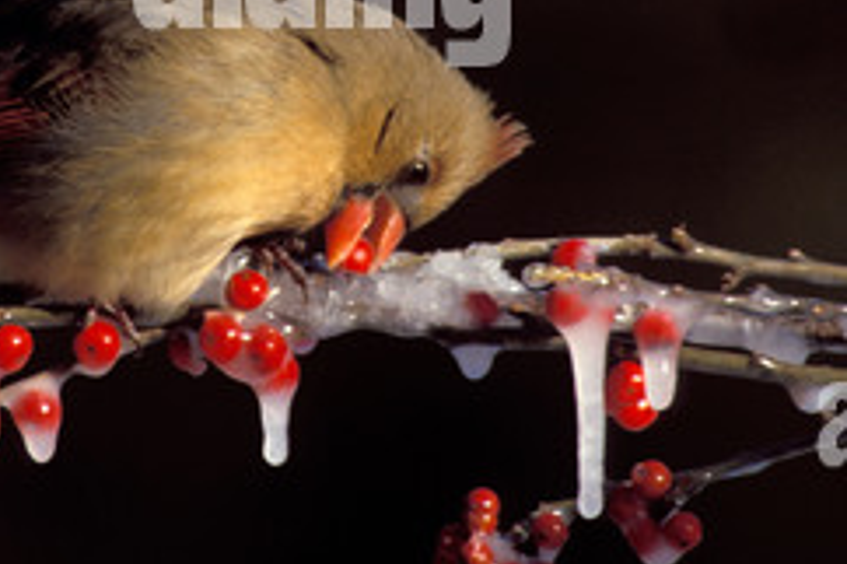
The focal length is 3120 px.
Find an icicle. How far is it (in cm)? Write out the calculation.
Pixel: (589, 383)
Edges: (575, 289), (593, 516)
Size in the image = √((593 - 575)² + (516 - 289)²) = 228 px
True size ≈ 4.2 cm
Depth = focal length × true size / size in the image = 3120 × 4.2 / 228 = 57.5 cm
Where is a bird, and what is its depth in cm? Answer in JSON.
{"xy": [166, 141], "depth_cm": 68.8}
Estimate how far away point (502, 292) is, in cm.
59.0
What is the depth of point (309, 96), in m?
0.694
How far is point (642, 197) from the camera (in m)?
0.809
